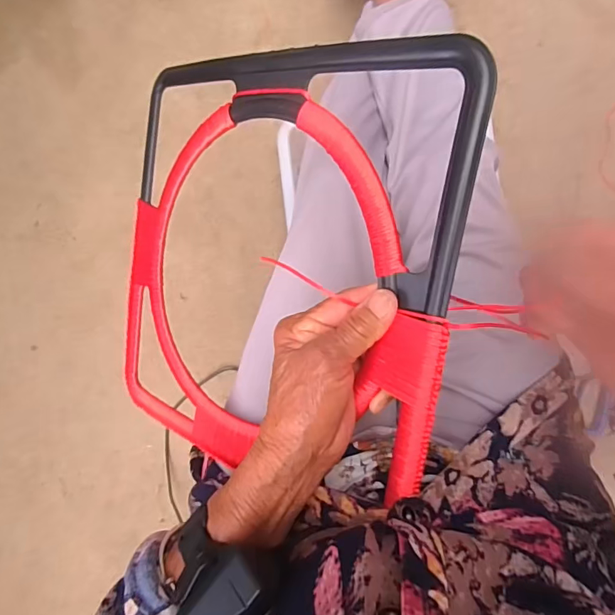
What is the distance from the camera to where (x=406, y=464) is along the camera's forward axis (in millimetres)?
291

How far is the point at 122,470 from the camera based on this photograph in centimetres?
76.4

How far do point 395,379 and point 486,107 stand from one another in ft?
0.527

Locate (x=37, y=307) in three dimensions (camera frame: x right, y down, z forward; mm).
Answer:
(-481, -1, 794)

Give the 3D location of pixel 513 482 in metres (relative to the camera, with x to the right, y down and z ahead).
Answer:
(0.149, 0.127, 0.324)

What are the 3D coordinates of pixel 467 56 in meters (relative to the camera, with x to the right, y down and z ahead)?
(0.084, -0.132, 0.235)

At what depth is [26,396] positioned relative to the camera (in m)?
0.804

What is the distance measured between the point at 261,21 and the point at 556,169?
53.5 centimetres

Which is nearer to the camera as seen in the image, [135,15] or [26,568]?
[135,15]

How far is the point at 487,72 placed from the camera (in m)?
0.229

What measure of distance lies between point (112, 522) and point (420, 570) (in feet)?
2.479

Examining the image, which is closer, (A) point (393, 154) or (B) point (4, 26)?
(A) point (393, 154)

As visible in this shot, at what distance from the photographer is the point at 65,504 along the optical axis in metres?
0.796

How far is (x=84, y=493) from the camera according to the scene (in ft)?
2.590

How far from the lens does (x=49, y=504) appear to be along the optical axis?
0.803m

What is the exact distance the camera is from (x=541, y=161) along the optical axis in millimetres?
705

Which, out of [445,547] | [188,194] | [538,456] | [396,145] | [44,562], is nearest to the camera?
[445,547]

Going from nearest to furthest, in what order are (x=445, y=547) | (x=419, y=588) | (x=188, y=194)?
(x=419, y=588) < (x=445, y=547) < (x=188, y=194)

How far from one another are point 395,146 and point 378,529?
0.351 meters

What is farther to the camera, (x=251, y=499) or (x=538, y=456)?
(x=538, y=456)

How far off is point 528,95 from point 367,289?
0.622m

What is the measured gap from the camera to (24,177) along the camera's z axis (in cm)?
77.9

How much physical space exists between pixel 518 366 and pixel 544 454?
0.226 feet
